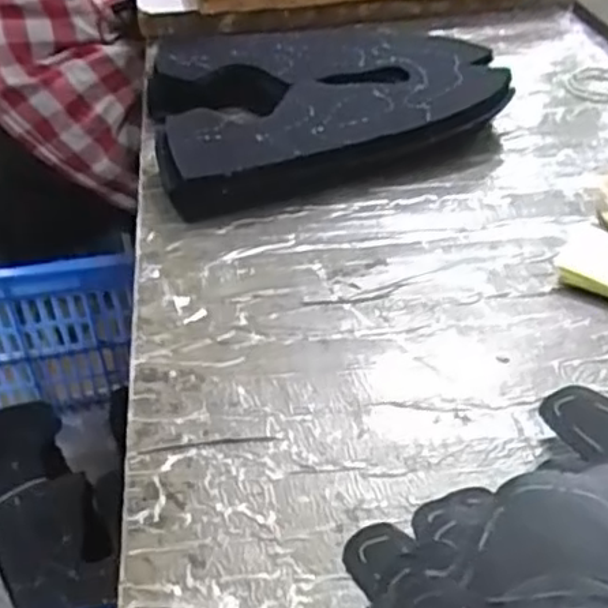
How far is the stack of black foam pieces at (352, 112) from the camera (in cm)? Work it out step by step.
Opposite edges: (158, 159), (510, 71)
True span ≈ 32.6 cm
Apparent span = √((510 - 158)² + (159 - 71)²) = 363 px
Focal length ≈ 790 px
Depth = focal length · true span / apparent span = 790 · 32.6 / 363 = 70.9 cm
